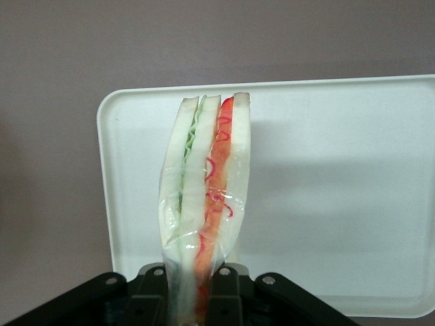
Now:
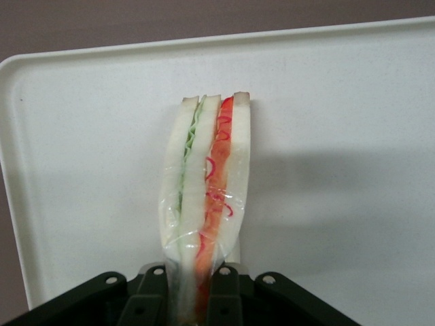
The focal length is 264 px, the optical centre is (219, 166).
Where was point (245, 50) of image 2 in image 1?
[281, 91]
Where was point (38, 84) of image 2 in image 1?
[132, 109]
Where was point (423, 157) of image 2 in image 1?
[402, 168]
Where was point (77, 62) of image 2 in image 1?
[161, 95]
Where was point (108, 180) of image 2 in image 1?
hidden
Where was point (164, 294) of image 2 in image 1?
on the gripper
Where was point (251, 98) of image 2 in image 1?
[285, 124]
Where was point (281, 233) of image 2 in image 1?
[302, 219]
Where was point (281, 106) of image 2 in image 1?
[305, 130]
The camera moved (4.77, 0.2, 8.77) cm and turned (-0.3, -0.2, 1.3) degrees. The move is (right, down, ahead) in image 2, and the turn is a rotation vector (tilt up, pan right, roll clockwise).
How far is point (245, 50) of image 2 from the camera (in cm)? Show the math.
Match in image 1: (281, 91)
Lens distortion: small
Without the rotation = (281, 91) rotated by (0.3, 0.2, -1.3) degrees = (280, 88)
Parallax in y = 88 - 50 = 38 px
Pixels from centre = 88 - 166 = -78 px
Depth = (focal length · move down - pixels from centre · move ahead) / parallax = (264 · 0.2 - (-78) · 8.77) / 38 = (52.8 - (-684.06)) / 38 = 736.86 / 38 = 19.4 cm
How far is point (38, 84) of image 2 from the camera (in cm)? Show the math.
Match in image 1: (132, 109)
Lens distortion: small
Without the rotation = (132, 109) rotated by (0.3, 0.2, -1.3) degrees = (132, 110)
Parallax in x = 132 - 38 = 94 px
Pixels from centre = 132 - 219 = -87 px
Depth = (focal length · move right - pixels from centre · move ahead) / parallax = (264 · 4.77 - (-87) · 8.77) / 94 = (1259.28 - (-762.99)) / 94 = 2022.27 / 94 = 21.5 cm
